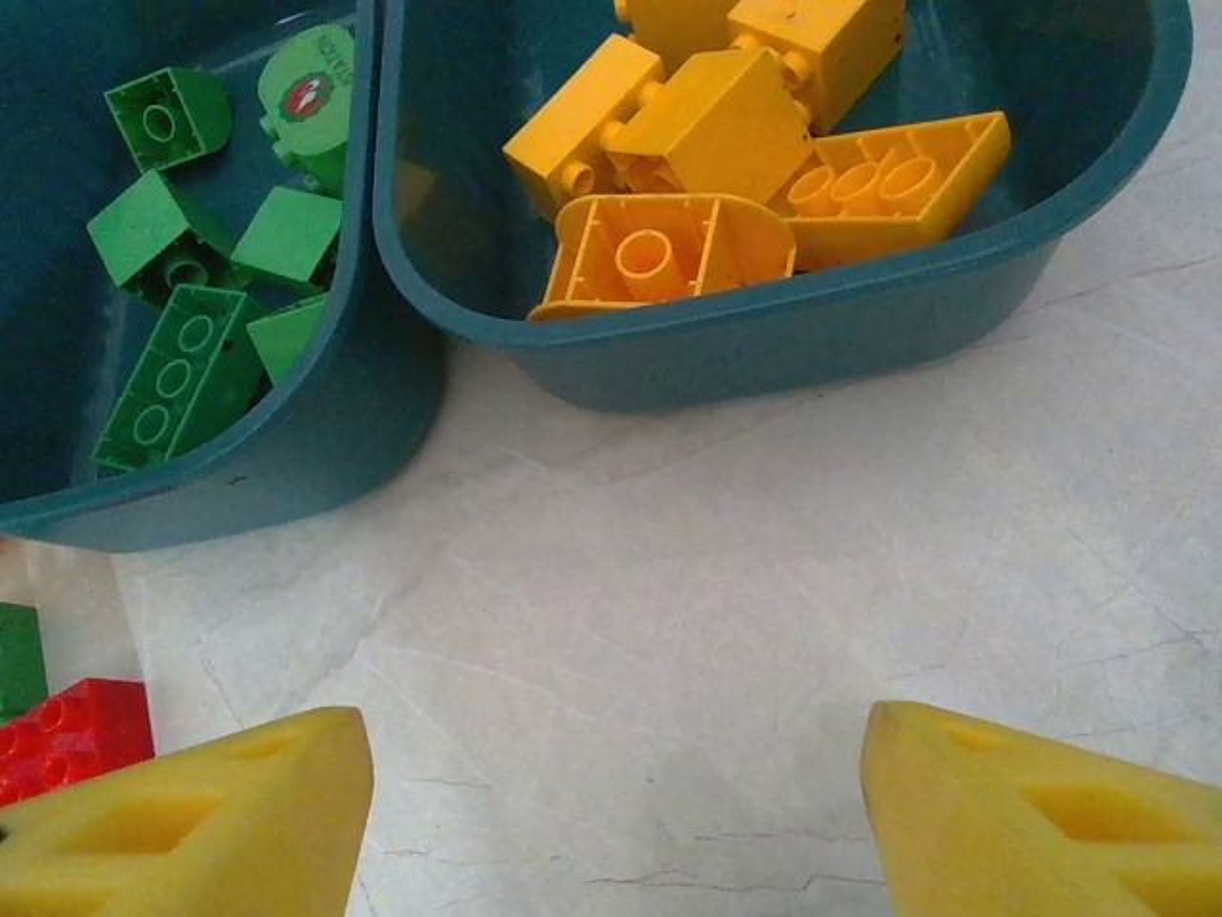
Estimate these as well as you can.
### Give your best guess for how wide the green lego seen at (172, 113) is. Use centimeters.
4.2

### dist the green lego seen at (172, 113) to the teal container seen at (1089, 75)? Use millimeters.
303

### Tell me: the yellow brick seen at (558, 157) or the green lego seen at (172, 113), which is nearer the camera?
yellow brick

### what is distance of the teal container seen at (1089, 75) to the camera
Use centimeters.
15.4

